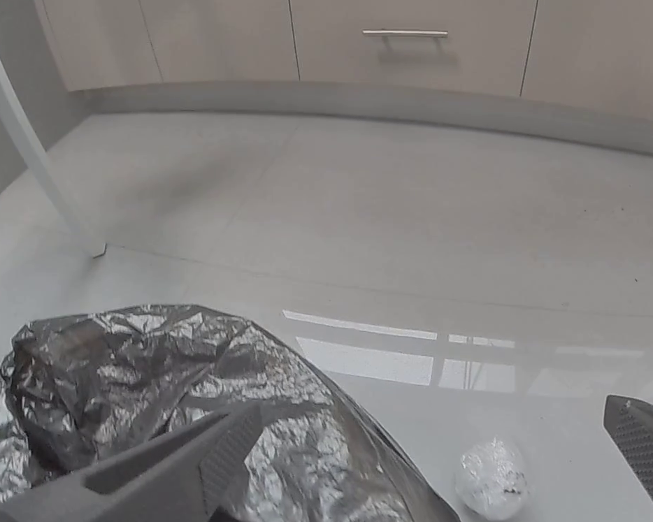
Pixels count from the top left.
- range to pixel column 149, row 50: 78 cm.
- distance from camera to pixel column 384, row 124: 77 cm.
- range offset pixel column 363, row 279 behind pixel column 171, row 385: 33 cm.
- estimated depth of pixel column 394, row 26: 57 cm.
